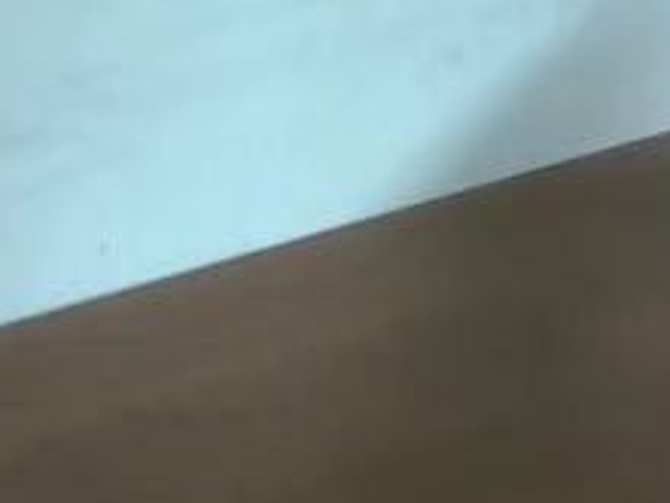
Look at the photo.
Need depth of the spot at pixel <327, 382> from the camera. Tell me briefly.
=> That's 53 cm.
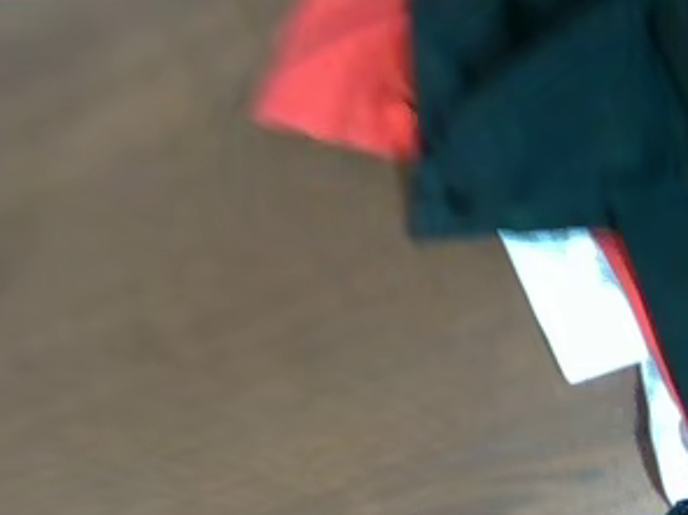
Need depth of the spot at pixel <586, 140> from the camera. Tell me briefly.
=> That's 40 cm.
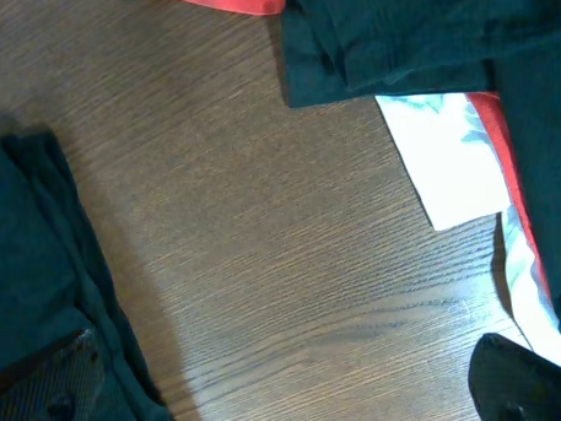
Need depth of the spot at pixel <73, 172> from the camera. Tell me briefly.
=> That's 25 cm.
